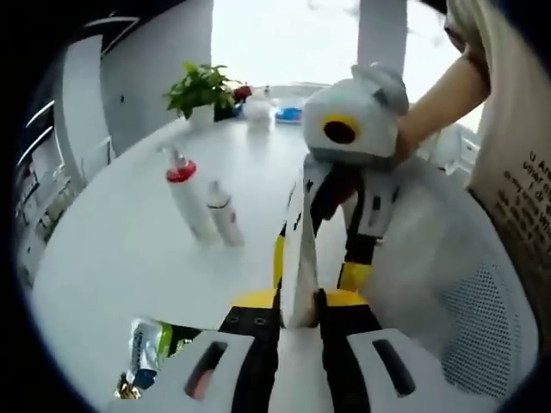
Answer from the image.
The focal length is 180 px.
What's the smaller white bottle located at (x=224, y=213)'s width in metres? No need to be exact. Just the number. 0.03
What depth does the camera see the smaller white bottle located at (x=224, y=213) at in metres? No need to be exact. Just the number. 0.23
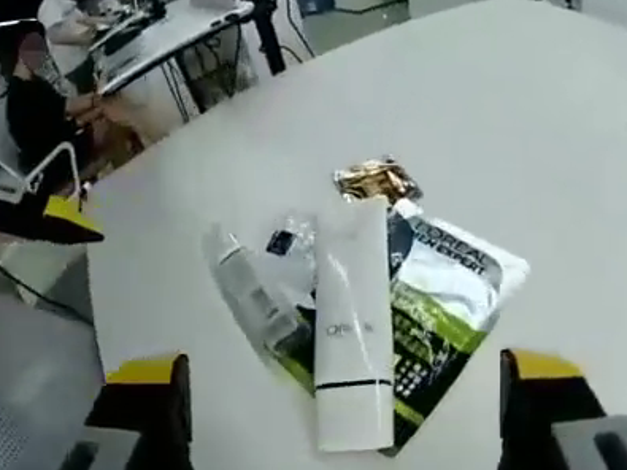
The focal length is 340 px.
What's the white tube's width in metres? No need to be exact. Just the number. 0.04
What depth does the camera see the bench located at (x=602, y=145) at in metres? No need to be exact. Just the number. 0.29
